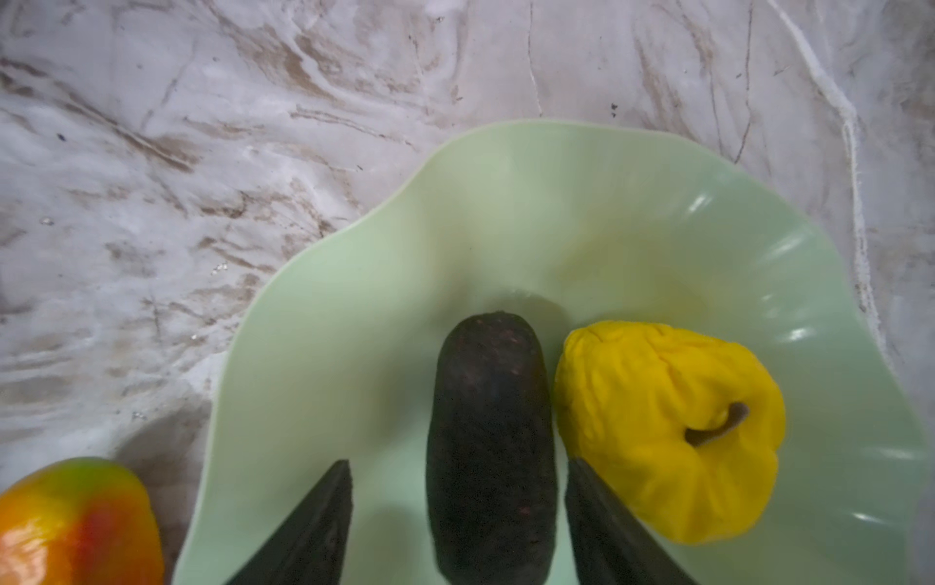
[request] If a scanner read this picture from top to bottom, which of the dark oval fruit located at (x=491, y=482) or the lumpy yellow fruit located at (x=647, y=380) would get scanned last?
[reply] The dark oval fruit
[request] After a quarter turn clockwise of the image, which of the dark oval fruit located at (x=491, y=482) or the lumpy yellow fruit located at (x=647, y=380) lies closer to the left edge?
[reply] The dark oval fruit
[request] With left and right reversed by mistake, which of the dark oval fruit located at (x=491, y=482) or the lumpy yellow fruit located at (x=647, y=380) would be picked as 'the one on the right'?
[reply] The dark oval fruit
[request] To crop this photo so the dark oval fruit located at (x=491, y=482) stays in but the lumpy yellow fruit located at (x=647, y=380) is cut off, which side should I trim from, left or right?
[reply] Right
